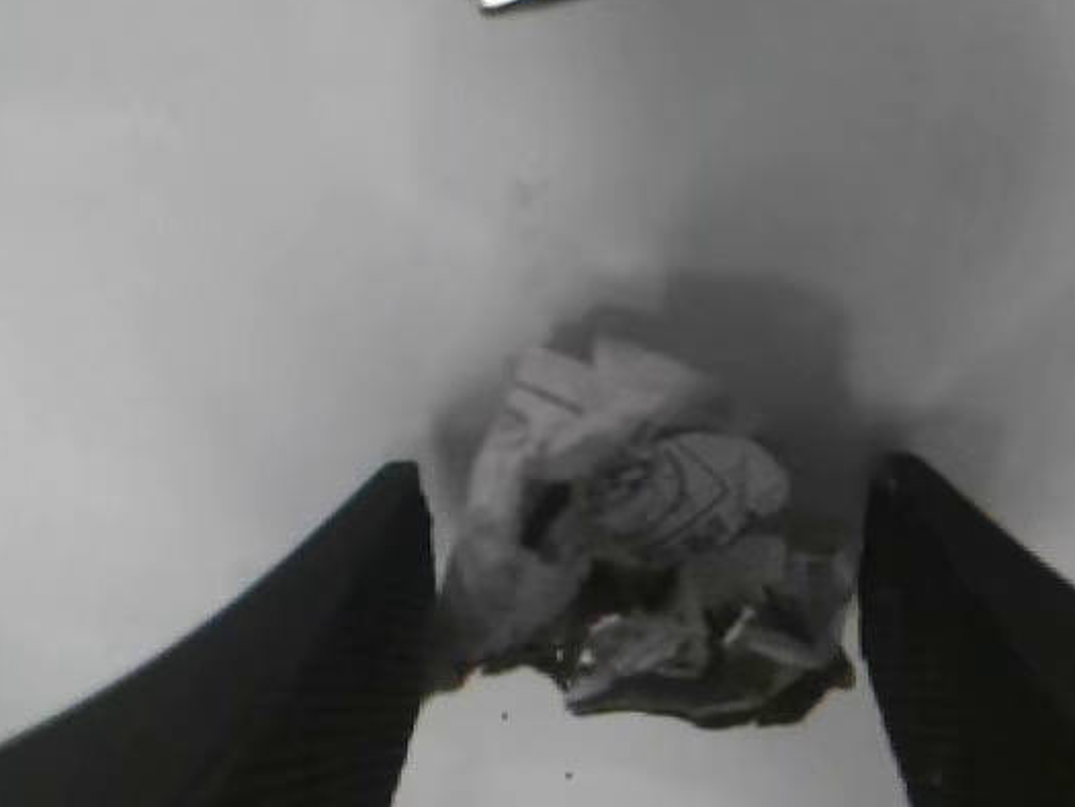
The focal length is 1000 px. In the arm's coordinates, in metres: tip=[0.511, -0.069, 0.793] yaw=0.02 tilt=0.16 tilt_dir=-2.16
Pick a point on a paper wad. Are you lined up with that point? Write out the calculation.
Paper wad: pixel (643, 564)
Going straight down, the gripper lands at: (641, 487)
Offset right in the image ≈ 0.001 m
Offset up in the image ≈ 0.006 m, ignoring height (the point only appears below the landing spot because of the viewpoint)
Image right, in the arm's axes = (cos(yaw), sin(yaw)) = (cos(0.02), sin(0.02)) = (1.000, 0.020)
Image up, in the arm's axes = (-sin(yaw), cos(yaw)) = (-0.020, 1.000)
Move = offset right × image right + offset up × image up = 0.001 × (1.000, 0.020) + 0.006 × (-0.020, 1.000) = (0.001, 0.006) m
Target = tip + move = (0.511, -0.069) + (0.001, 0.006) = (0.512, -0.063) m
Length of the move = √(0.001² + 0.006²) = 0.006 m
Lined up (within 0.02 m)? 0.006 < 0.02, so yes
